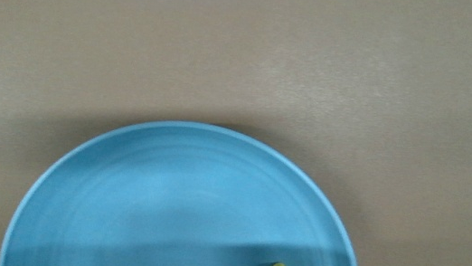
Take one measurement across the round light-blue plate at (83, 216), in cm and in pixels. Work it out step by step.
True size ~ 18.7 cm
Opposite edges: (1, 250), (353, 250)
Size in the image = 353 - 1 = 352 px
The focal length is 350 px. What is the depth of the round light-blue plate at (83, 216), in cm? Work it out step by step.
Distance from the camera = focal length * true size / size in the image = 350 * 18.7 / 352 = 18.6 cm
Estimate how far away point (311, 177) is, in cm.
20.6
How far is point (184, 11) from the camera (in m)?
0.196
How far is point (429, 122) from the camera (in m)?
0.201
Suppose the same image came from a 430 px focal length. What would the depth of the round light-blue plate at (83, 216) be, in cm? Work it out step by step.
Distance from the camera = focal length * true size / size in the image = 430 * 18.7 / 352 = 22.8 cm
